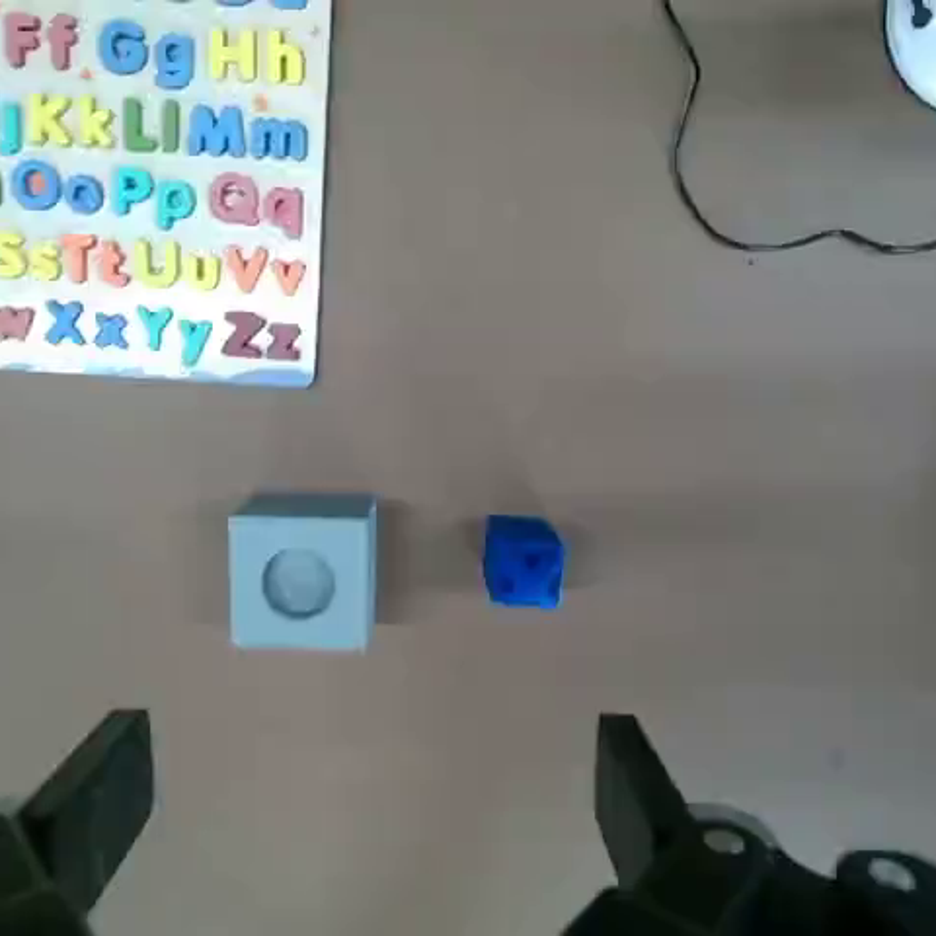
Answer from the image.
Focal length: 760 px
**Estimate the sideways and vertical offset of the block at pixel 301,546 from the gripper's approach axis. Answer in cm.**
It's 7.4 cm to the left and 3.6 cm down in the gripper's frame.

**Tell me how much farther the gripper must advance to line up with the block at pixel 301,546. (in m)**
Approximately 0.332 m.

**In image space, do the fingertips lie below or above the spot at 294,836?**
The fingertips appear above the spot at 294,836 in the picture.

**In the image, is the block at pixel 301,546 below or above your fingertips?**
In the image, the block at pixel 301,546 is above the fingertips.

